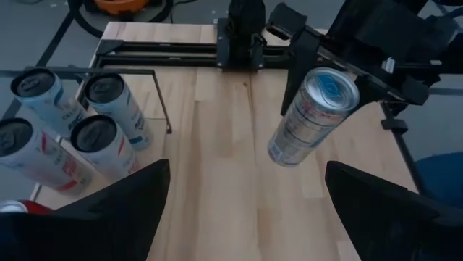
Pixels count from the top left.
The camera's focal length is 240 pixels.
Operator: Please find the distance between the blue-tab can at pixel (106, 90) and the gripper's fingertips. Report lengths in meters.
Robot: About 0.293 m.
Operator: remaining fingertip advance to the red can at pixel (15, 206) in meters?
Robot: About 0.125 m.
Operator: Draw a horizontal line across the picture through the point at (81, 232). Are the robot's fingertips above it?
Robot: Yes.
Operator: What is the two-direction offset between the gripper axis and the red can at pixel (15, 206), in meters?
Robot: Left: 0.261 m / down: 0.115 m.
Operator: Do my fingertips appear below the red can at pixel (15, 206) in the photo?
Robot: No.
